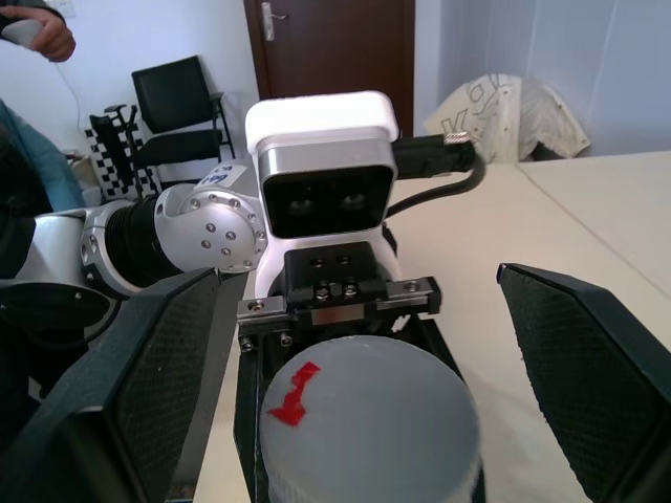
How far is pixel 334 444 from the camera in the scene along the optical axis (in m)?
0.081

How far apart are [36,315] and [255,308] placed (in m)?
0.187

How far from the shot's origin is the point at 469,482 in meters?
0.077

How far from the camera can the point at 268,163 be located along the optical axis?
12.6 cm

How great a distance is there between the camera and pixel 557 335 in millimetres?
78

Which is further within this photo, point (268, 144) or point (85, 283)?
point (85, 283)

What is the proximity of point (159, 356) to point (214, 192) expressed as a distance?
16.4cm

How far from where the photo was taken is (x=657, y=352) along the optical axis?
0.201 feet

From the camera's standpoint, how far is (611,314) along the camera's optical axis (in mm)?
69

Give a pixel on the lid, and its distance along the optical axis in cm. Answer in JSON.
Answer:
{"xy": [367, 419], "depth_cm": 8.5}

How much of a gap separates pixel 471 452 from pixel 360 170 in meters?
0.082

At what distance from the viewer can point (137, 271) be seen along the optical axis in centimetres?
24.8

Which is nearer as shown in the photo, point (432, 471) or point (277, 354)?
point (432, 471)

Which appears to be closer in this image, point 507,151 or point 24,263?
point 24,263

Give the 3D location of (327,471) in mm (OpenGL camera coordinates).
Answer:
(0, -41, -76)

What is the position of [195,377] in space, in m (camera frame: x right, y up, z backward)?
(-0.027, -0.025, -0.083)

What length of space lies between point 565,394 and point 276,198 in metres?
0.095

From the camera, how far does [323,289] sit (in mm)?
145
